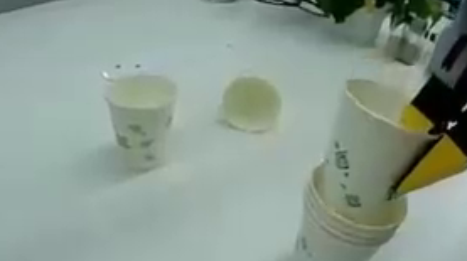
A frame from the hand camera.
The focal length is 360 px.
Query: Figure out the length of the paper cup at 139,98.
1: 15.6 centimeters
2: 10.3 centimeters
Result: 2
